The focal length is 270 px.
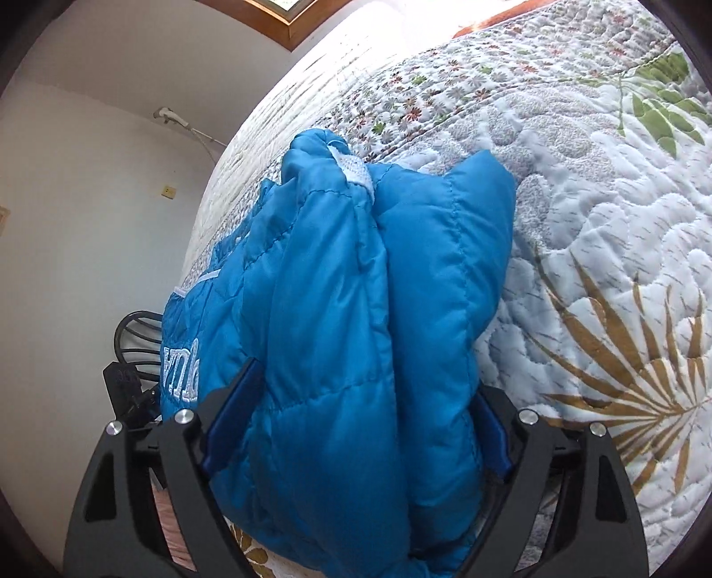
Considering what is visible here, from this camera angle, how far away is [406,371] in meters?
0.078

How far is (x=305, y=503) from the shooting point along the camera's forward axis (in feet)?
0.245

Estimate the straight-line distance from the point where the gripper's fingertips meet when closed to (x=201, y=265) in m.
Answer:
0.532

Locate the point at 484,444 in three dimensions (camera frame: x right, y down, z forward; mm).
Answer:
(42, 50, 72)

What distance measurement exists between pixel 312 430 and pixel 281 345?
29 millimetres

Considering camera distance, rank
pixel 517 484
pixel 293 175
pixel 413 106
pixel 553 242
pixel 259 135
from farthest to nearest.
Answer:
pixel 259 135
pixel 413 106
pixel 293 175
pixel 553 242
pixel 517 484

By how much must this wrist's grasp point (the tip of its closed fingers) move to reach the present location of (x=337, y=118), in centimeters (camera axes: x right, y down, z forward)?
(-2.2, -22.9, 12.9)

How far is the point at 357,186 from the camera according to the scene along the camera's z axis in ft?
0.325

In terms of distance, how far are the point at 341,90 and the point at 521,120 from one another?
27.7cm

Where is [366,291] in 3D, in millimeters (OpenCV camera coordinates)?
(3, 0, 83)

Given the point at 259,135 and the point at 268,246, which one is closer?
the point at 268,246

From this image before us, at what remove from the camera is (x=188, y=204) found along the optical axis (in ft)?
4.766

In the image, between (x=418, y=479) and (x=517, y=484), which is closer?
(x=517, y=484)

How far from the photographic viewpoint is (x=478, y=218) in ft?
0.258

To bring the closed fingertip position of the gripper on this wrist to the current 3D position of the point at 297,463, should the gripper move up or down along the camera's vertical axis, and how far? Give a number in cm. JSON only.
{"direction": "down", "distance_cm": 2.1}

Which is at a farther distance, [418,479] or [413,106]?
[413,106]

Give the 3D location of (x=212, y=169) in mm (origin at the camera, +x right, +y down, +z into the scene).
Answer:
(-1041, -886, 1636)

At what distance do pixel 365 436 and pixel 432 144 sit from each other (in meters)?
0.166

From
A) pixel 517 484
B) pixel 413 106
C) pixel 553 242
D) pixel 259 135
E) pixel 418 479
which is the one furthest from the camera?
pixel 259 135

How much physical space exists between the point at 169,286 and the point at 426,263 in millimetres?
1586

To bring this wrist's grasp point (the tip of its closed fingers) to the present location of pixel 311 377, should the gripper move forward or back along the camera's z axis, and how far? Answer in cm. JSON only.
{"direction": "back", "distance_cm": 5.1}

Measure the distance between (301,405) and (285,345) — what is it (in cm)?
2.0

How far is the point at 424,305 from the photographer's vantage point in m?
0.078

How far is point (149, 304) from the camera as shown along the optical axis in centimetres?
114.3

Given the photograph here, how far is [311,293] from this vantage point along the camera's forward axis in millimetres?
82

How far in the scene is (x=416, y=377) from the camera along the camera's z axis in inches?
2.99

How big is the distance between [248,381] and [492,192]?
0.111m
